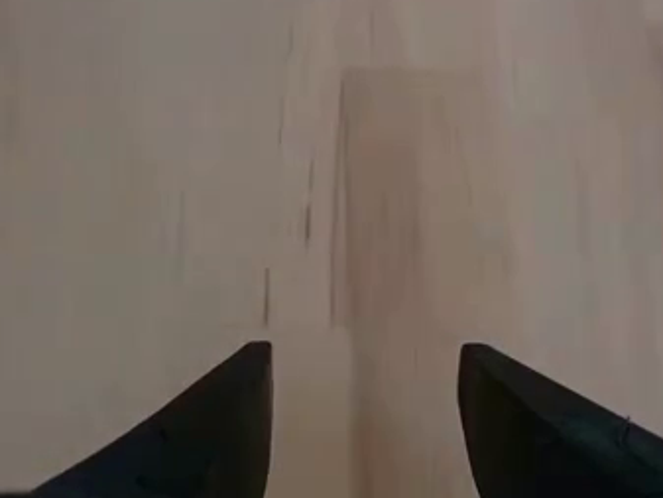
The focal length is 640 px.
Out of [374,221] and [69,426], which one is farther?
[374,221]

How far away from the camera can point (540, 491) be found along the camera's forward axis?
0.077 meters

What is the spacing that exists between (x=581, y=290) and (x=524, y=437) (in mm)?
99

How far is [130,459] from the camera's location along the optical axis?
0.064m

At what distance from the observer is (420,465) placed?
153 mm

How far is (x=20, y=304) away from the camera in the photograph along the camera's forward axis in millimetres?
152

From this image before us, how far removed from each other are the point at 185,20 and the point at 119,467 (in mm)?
144

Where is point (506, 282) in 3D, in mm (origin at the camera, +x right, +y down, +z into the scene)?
(46, 9, 168)

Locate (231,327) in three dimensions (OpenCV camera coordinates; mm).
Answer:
(-25, 19, 156)

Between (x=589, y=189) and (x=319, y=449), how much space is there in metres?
0.102

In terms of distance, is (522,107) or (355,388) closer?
(355,388)

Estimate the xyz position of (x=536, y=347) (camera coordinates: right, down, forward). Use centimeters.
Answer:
(5.3, 2.5, 16.4)

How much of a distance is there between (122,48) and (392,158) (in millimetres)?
79

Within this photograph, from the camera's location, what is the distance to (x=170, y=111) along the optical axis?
0.557 ft

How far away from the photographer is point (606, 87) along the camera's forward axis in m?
0.187

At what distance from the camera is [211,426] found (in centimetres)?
7.2

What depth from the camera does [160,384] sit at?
151 millimetres

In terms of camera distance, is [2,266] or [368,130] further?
[368,130]

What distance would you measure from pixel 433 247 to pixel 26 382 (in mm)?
106

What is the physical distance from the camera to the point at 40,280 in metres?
0.154
